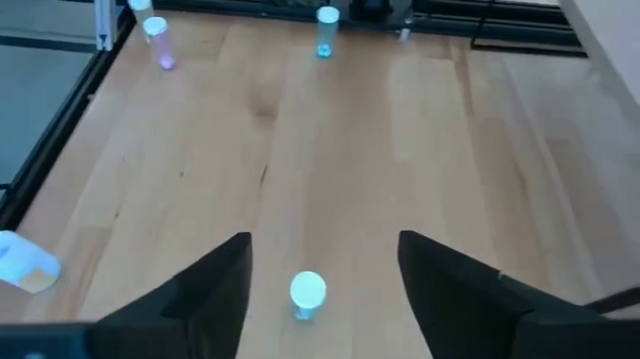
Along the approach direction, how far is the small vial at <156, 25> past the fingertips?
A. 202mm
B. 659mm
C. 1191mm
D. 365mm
D.
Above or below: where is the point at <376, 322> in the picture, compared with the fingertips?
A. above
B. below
B.
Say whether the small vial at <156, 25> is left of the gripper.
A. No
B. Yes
B.
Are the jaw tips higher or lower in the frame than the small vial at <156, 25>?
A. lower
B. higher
A.
